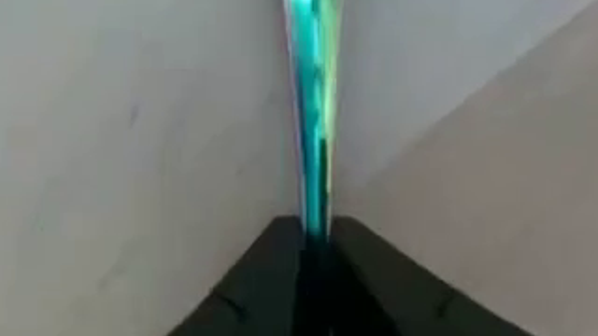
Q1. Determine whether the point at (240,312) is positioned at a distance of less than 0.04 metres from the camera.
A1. No

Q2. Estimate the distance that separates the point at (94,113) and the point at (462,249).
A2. 0.068 metres

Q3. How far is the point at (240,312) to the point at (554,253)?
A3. 0.065 metres

